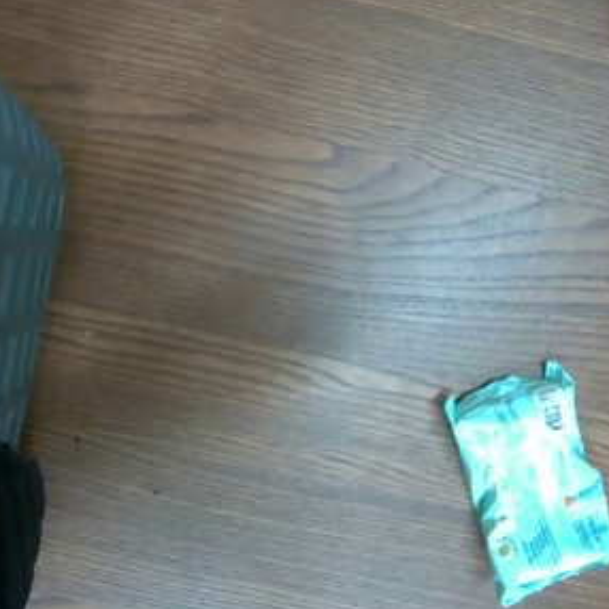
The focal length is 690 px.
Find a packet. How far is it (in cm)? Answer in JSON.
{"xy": [535, 482], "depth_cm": 38.5}
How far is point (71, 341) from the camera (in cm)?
39.0
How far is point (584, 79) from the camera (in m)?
0.427
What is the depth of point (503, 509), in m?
0.387
